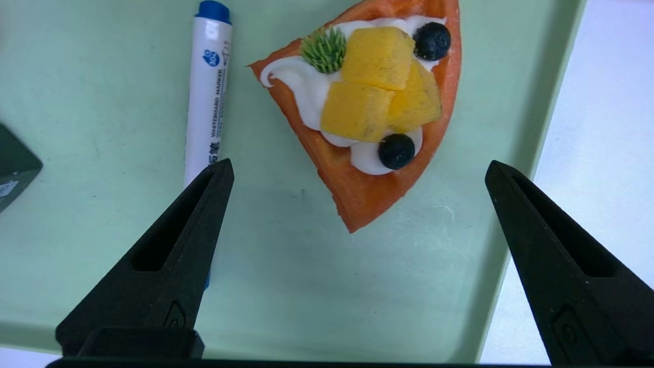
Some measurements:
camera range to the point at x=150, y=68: 16.4 cm.
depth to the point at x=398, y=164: 12.1 cm.
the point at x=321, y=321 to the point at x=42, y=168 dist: 17.8 cm.
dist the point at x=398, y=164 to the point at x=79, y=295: 20.7 cm.
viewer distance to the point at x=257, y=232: 18.3 cm.
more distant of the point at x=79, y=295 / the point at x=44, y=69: The point at x=79, y=295.
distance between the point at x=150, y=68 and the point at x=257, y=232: 10.0 cm.
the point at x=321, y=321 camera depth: 19.6 cm.
